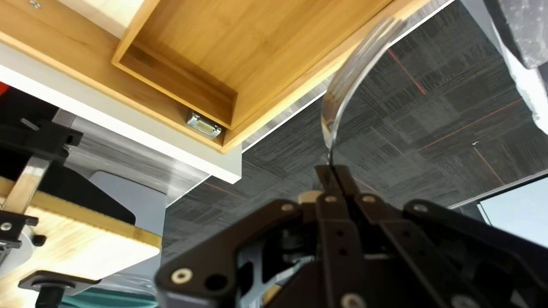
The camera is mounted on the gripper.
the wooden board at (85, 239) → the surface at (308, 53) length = 0.34 metres
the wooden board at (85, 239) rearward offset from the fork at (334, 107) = 0.22 metres
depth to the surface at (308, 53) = 0.34 metres
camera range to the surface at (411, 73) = 1.36 metres
